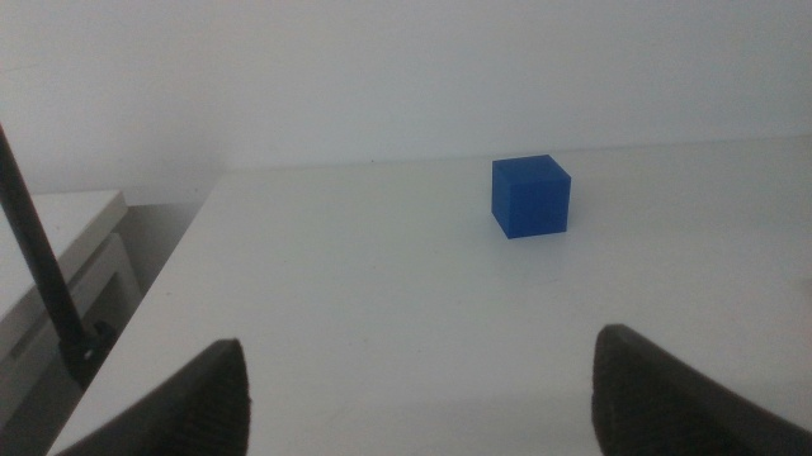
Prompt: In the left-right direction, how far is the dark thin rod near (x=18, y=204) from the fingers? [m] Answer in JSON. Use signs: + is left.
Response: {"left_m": 0.286}

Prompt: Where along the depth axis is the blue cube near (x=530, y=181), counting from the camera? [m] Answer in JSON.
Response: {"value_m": 0.459}

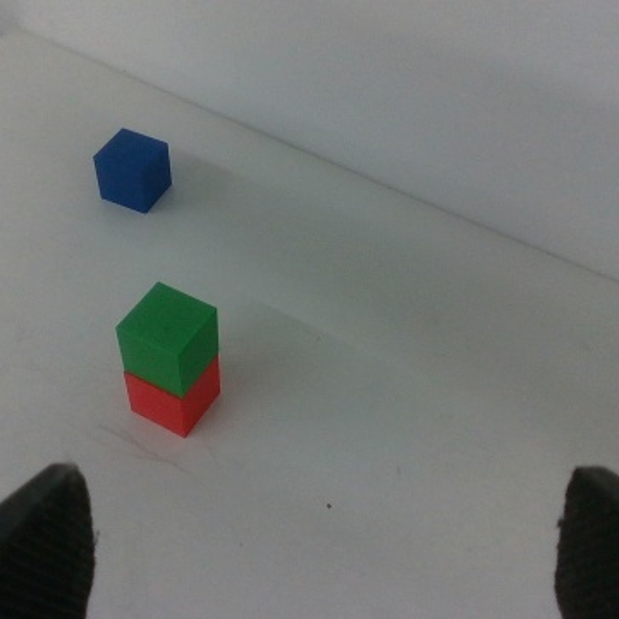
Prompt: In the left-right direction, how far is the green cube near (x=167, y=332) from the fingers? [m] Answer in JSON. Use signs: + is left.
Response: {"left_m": 0.089}

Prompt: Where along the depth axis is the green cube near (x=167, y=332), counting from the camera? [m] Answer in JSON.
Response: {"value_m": 0.521}

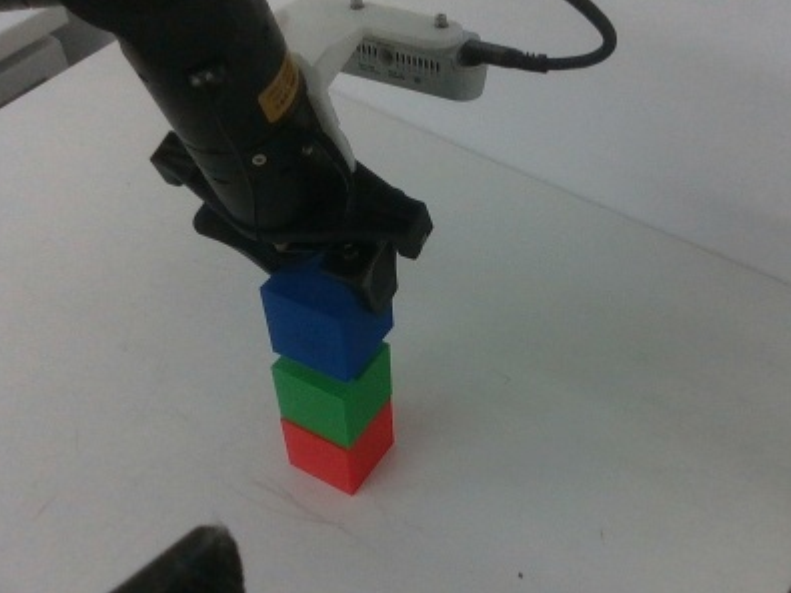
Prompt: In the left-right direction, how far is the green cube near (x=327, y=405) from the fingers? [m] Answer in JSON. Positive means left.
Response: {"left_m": 0.093}

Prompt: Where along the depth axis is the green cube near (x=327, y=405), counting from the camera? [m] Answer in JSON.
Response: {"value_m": 0.522}

